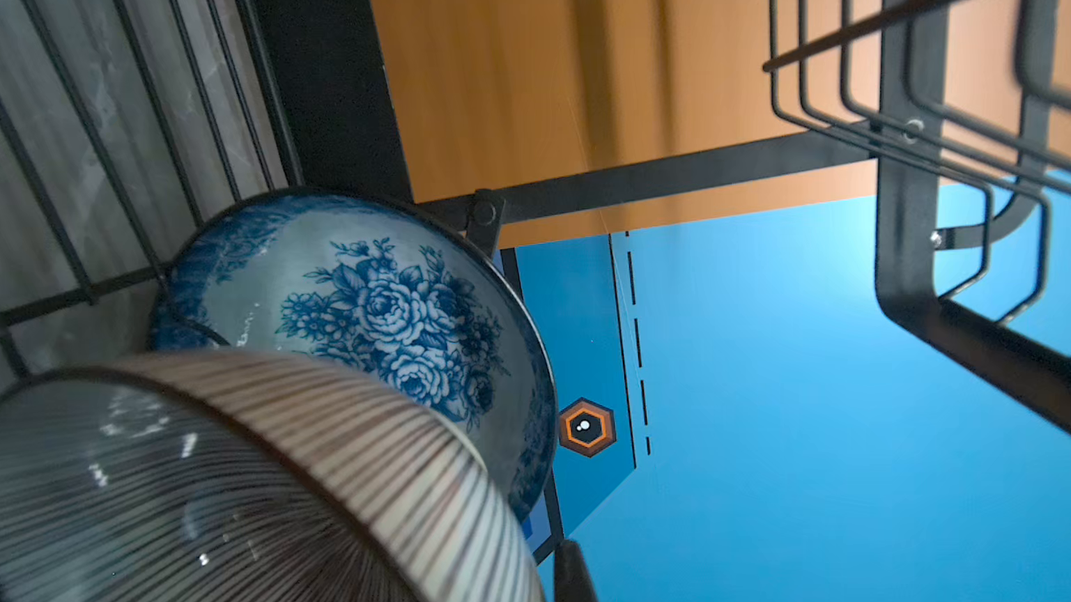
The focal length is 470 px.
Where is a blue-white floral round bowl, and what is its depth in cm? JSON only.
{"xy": [336, 277], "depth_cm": 16.6}
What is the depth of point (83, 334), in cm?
12.5
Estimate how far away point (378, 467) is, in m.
0.06
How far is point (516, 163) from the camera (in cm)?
18.0
